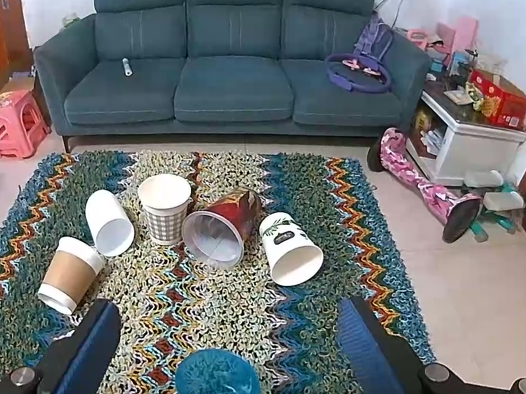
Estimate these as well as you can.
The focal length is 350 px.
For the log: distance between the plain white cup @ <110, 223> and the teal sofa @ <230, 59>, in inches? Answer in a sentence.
The distance of the plain white cup @ <110, 223> from the teal sofa is about 67.9 in.
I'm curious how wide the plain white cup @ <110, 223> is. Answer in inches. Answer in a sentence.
A gripper closing on the plain white cup @ <110, 223> needs an opening of about 2.2 in.
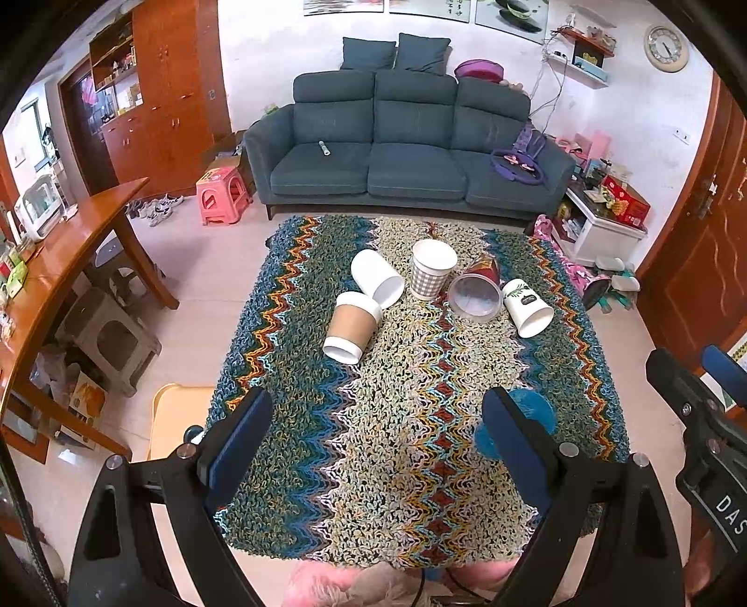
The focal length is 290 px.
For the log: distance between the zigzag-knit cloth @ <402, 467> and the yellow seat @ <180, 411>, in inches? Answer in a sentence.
The distance of the zigzag-knit cloth from the yellow seat is about 21.4 in.
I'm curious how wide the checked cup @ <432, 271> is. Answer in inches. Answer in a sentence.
A gripper closing on the checked cup @ <432, 271> needs an opening of about 2.5 in.
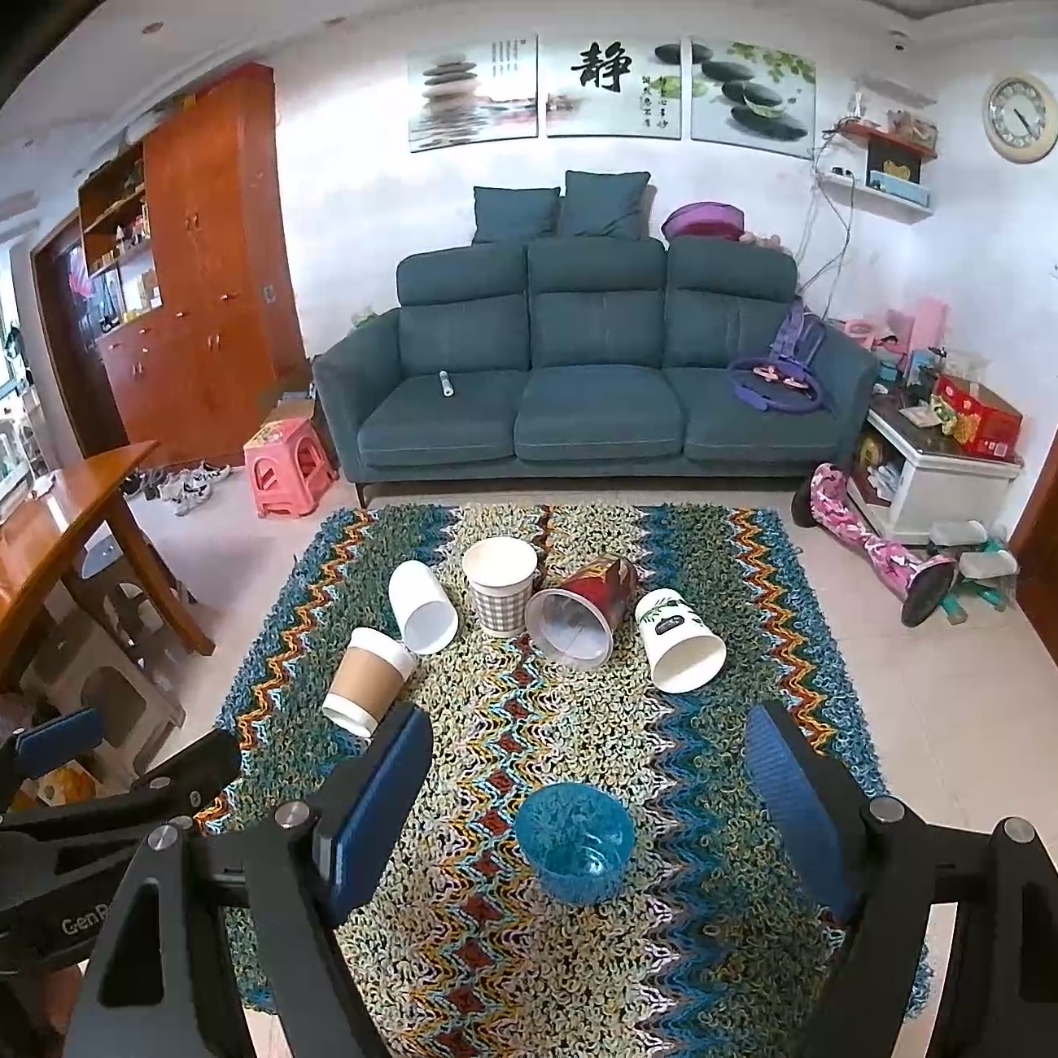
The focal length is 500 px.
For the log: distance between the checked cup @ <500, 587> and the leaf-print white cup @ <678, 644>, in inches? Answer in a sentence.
The distance of the checked cup @ <500, 587> from the leaf-print white cup @ <678, 644> is about 6.5 in.
